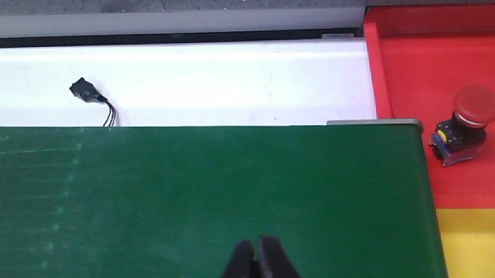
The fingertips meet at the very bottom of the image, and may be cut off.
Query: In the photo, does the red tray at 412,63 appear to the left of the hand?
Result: No.
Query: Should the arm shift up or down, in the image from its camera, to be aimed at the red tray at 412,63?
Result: Up.
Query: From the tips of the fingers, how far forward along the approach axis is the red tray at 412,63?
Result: 35.7 centimeters.
